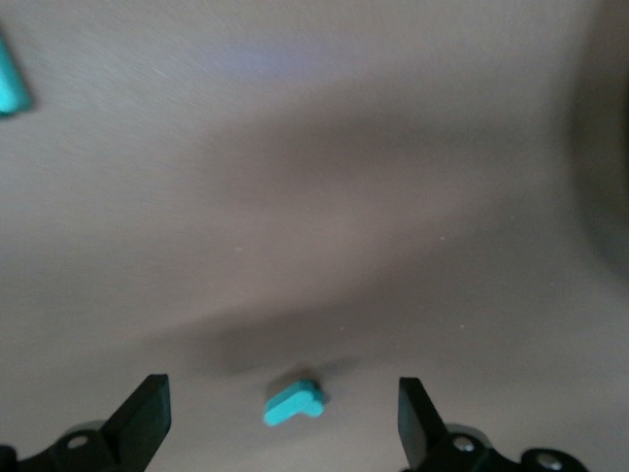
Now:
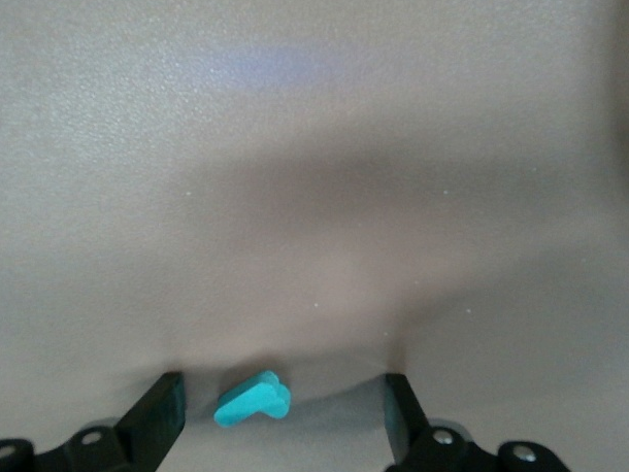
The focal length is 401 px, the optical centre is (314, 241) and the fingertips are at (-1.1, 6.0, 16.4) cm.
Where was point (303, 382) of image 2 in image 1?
[334, 386]
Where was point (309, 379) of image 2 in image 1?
[339, 384]
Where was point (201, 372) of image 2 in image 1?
[248, 381]
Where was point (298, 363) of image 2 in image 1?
[328, 369]
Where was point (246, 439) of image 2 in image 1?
[290, 436]
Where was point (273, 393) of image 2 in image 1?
[310, 397]
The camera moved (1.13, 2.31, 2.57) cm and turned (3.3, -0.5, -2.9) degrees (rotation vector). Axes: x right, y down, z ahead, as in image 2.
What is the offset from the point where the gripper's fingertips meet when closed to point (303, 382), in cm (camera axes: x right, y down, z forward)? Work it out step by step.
In image 1: (334, 386)
Lens distortion: small
Without the rotation = (334, 386) rotated by (-3.3, 0.5, 2.9) degrees = (330, 414)
Parallax in y = 414 − 382 = 32 px
Pixels from centre = 414 − 241 = 173 px
Depth = (focal length × move down − pixels from centre × move ahead) ÷ parallax = (401 × 2.31 − 173 × 2.57) ÷ 32 = (926.31 − 444.61) ÷ 32 = 481.7 ÷ 32 = 15.1 cm
Right of the camera = (x − centre x) × depth ÷ focal length = (303 − 314) × 15.1 ÷ 401 = -0.4 cm
Down from the camera = (y − centre y) × depth ÷ focal length = (382 − 241) × 15.1 ÷ 401 = 5.3 cm
Offset = (right, down, depth) − fingertips = (-0.4, 5.3, 15.1) − (-1.1, 6.0, 16.4) = (0.7, -0.7, -1.3) cm
Between the fingers? yes
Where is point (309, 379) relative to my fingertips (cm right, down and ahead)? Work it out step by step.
In image 1: (339, 384)
Lens distortion: small
Without the rotation = (339, 384) rotated by (-3.3, 0.5, 2.9) degrees = (335, 412)
Parallax in y = 412 − 379 = 33 px
Pixels from centre = 412 − 241 = 171 px
Depth = (focal length × move down − pixels from centre × move ahead) ÷ parallax = (401 × 2.31 − 171 × 2.57) ÷ 33 = (926.31 − 439.47) ÷ 33 = 486.84 ÷ 33 = 14.8 cm
Right of the camera = (x − centre x) × depth ÷ focal length = (309 − 314) × 14.8 ÷ 401 = -0.2 cm
Down from the camera = (y − centre y) × depth ÷ focal length = (379 − 241) × 14.8 ÷ 401 = 5.1 cm
Offset = (right, down, depth) − fingertips = (-0.2, 5.1, 14.8) − (-1.1, 6.0, 16.4) = (0.9, -0.9, -1.6) cm
Between the fingers? maybe
